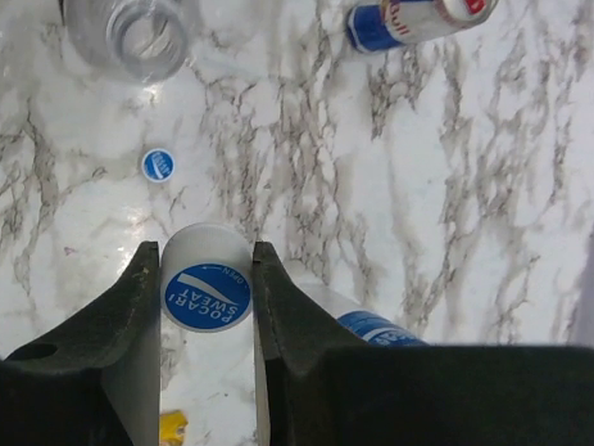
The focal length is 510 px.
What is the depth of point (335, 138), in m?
0.484
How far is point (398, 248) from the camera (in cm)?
51.8
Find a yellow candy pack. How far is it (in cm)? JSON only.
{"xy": [173, 422], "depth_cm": 44.9}
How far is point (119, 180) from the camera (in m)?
0.426
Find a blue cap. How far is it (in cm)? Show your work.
Position in the image: (157, 165)
Edge pixels: (157, 148), (157, 181)
Size in the image = 181 - 148 = 33 px
True size ≈ 2.8 cm
Depth = focal length × true size / size in the image = 510 × 2.8 / 33 = 43.3 cm
